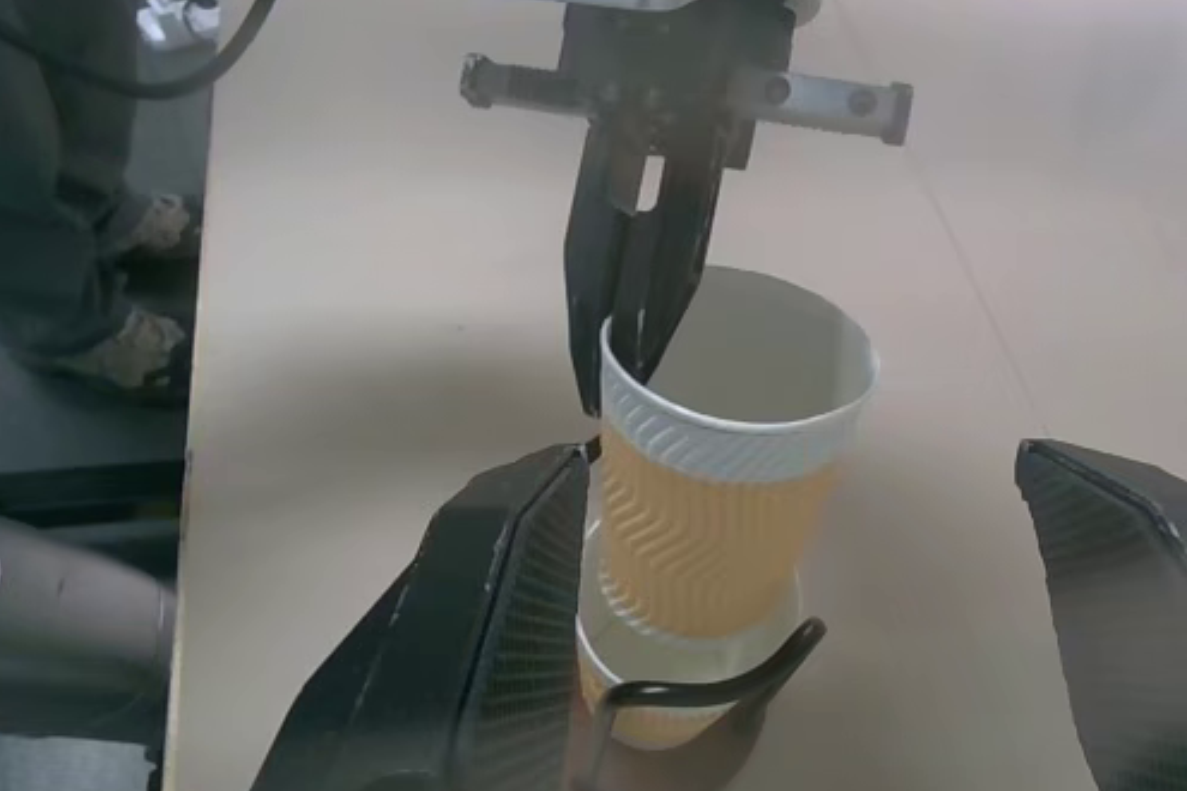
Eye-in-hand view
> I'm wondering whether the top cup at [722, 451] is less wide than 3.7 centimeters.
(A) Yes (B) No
B
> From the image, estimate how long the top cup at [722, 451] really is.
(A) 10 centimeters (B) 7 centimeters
A
